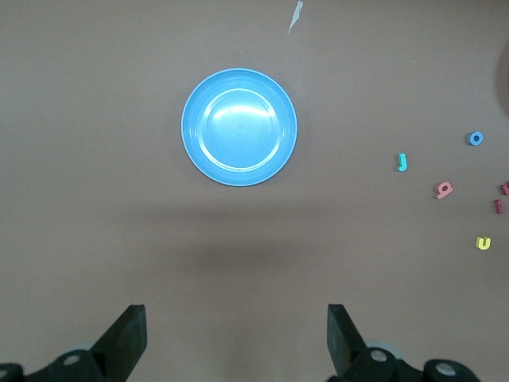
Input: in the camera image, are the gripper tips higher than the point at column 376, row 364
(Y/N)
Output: Y
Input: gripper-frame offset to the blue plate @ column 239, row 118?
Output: 0.020 m left, 0.161 m up, 0.391 m forward
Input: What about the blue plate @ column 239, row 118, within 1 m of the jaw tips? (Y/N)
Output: Y
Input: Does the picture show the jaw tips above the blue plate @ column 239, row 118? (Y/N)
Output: N
